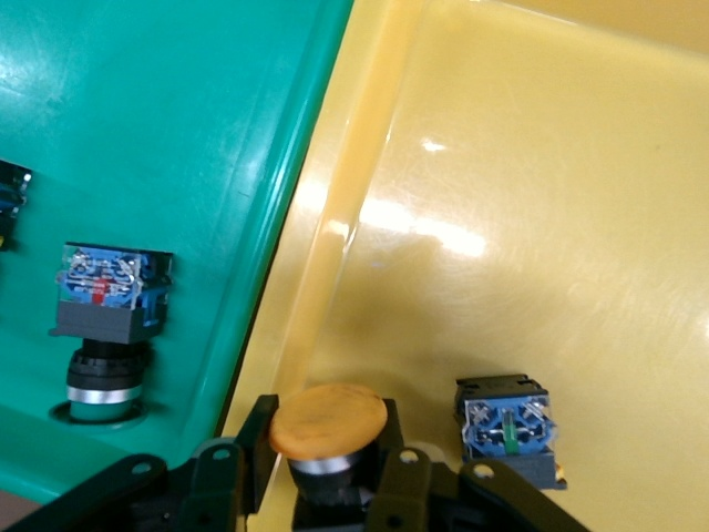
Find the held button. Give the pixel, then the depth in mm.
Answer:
(329,419), 127 mm

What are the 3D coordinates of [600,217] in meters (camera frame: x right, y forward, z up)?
(0.108, 0.188, 0.022)

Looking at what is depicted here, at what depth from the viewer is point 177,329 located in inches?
7.97

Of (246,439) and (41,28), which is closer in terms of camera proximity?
(246,439)

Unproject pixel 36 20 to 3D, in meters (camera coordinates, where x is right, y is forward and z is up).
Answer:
(-0.150, 0.199, 0.116)

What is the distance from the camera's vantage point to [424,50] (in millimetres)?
190

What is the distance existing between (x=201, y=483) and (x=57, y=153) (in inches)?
7.02

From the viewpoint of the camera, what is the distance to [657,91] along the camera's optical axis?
18.5cm

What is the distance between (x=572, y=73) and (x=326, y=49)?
108 millimetres

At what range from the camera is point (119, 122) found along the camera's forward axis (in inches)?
7.85

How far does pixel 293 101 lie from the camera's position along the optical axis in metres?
0.185

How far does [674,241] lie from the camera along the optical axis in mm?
187

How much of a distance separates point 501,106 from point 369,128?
0.061m

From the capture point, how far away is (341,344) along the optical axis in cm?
19.6

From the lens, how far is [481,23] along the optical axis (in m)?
0.188

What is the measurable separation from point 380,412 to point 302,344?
0.211ft

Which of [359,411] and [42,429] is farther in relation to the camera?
[42,429]
